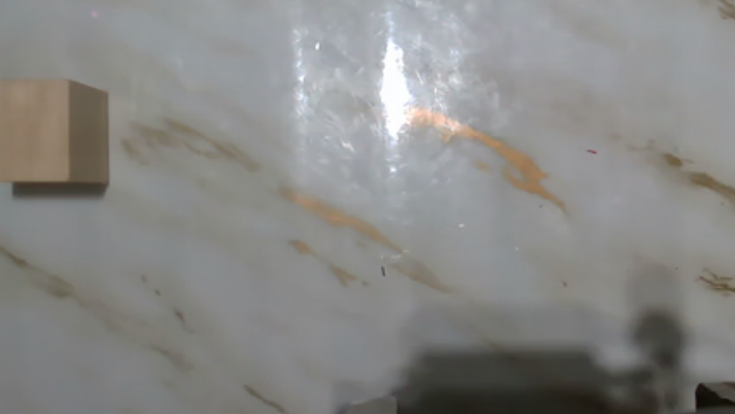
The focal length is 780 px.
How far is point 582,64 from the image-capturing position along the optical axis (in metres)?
0.422

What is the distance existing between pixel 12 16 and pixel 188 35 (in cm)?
9.6

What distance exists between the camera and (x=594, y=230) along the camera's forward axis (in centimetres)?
42.2

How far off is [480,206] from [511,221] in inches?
0.75

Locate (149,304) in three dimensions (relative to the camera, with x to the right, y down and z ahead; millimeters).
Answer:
(-119, 53, 434)

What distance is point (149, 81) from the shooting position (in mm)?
434

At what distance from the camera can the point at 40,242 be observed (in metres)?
0.438

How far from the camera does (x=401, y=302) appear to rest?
0.427 metres

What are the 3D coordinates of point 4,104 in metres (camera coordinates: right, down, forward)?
(-0.176, -0.050, 0.391)

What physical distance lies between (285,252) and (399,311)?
7.0 centimetres

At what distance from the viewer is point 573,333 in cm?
42.1

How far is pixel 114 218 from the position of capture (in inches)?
17.14

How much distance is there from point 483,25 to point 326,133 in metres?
0.104

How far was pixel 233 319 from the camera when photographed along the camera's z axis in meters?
0.431

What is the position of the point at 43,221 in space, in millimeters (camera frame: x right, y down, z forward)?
(-176, 8, 438)

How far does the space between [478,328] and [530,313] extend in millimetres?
30

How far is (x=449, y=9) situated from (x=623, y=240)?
6.22 inches

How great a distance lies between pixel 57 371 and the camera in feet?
1.432
